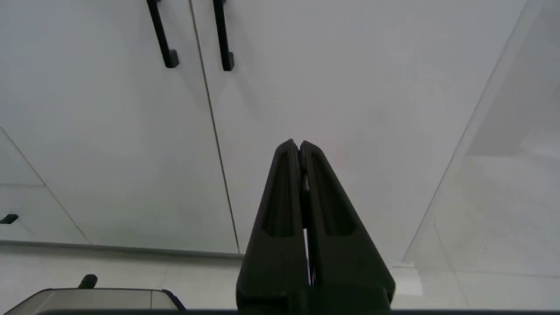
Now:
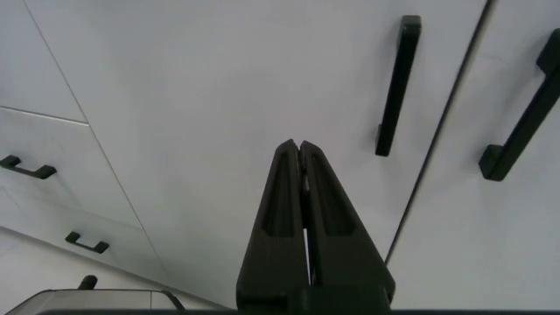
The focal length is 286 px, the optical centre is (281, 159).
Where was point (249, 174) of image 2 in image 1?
[107, 102]
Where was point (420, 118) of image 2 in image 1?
[177, 40]
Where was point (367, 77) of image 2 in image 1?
[141, 19]
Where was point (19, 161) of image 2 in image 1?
out of view
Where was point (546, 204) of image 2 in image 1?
[261, 83]
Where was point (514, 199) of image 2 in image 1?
[247, 84]
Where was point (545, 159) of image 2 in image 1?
[245, 54]
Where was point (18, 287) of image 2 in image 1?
out of view
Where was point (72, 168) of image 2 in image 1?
out of view
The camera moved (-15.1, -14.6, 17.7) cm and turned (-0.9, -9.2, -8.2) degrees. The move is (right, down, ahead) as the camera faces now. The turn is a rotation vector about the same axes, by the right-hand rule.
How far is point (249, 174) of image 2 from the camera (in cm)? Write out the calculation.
Match in image 1: (107, 102)
Lens distortion: small
Corrected for the turn = (107, 102) rotated by (0.9, 9.2, 8.2) degrees = (173, 82)
Disparity in y = 82 − 174 = -92 px
Pixels from centre = 82 − 159 = -77 px
Depth = (focal length × move down − pixels from centre × move ahead) / disparity = (286 × (-14.6) − (-77) × 17.7) / (-92) = (-4175.6 − (-1362.9)) / (-92) = -2812.7 / (-92) = 30.6 cm
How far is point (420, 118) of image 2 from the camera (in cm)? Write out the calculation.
Match in image 1: (177, 40)
Lens distortion: small
Corrected for the turn = (177, 40) rotated by (0.9, 9.2, 8.2) degrees = (243, 29)
Disparity in x = 243 − 420 = -177 px
Pixels from centre = 243 − 281 = -38 px
Depth = (focal length × move right − pixels from centre × move ahead) / disparity = (286 × (-15.1) − (-38) × 17.7) / (-177) = (-4318.6 − (-672.6)) / (-177) = -3646 / (-177) = 20.6 cm
